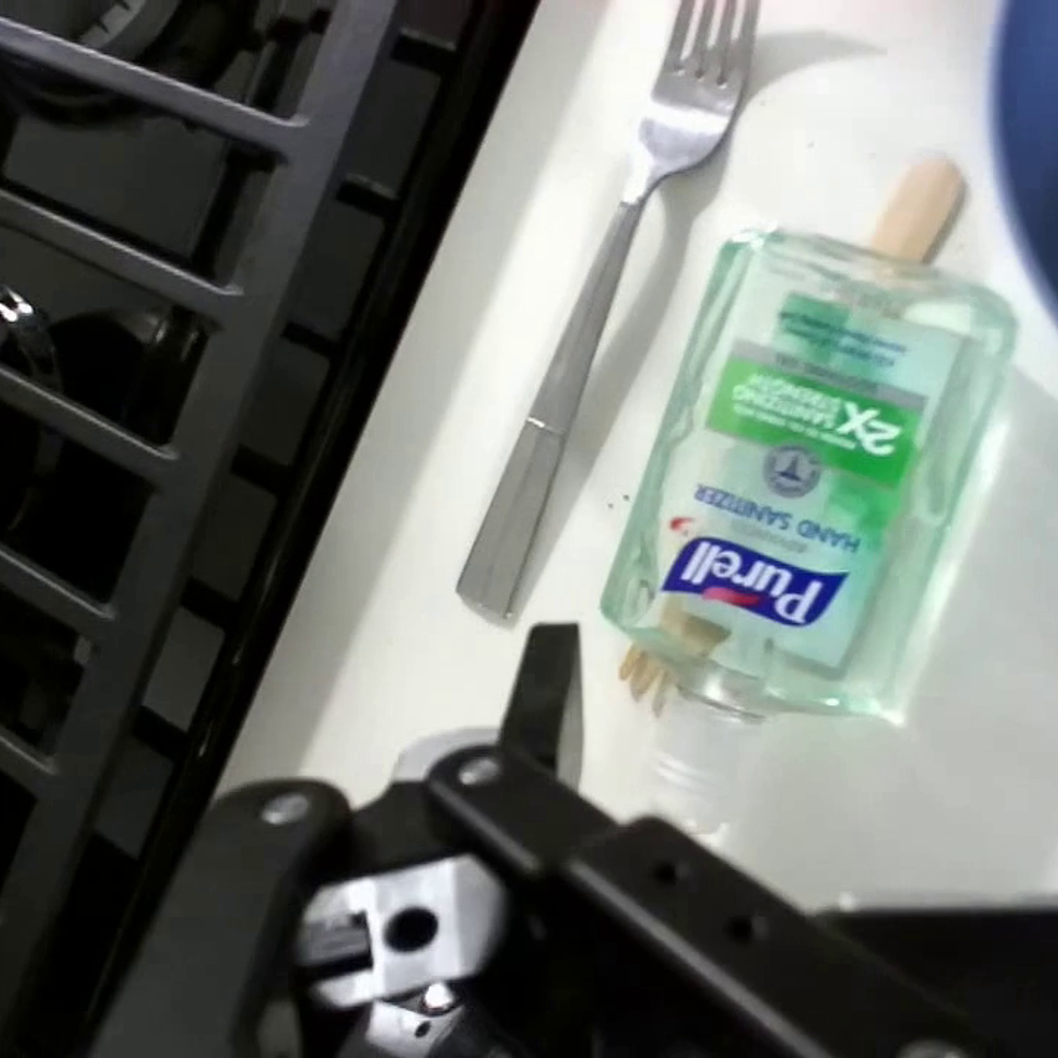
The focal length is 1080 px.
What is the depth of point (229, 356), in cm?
30.8
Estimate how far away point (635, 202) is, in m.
0.302
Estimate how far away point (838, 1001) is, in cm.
7.4
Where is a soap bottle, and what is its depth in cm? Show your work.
Position in the image: (844, 369)
Edges: (654, 442), (944, 536)
Size in pixels = sqrt((944 - 654)**2 + (536 - 442)**2) = 305 px
Actual size ~ 7.2 cm
Depth = focal length * actual size / size in pixels = 1080 * 7.2 / 305 = 25.5 cm
